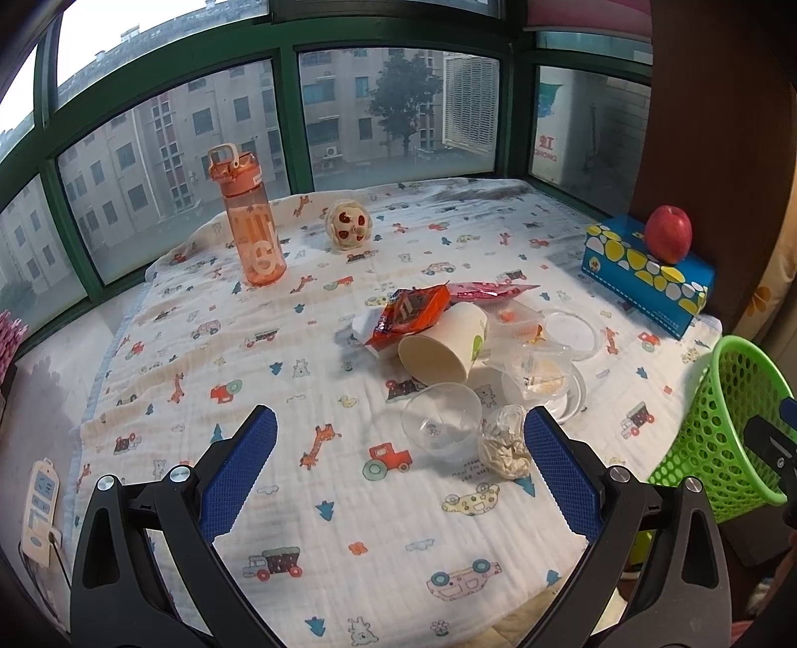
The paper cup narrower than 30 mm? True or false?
false
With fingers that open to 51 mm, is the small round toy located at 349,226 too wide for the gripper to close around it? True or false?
true
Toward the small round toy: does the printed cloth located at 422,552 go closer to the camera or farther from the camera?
farther
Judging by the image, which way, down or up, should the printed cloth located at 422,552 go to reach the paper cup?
up
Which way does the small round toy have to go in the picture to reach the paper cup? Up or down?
down
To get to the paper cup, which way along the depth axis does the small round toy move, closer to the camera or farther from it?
closer
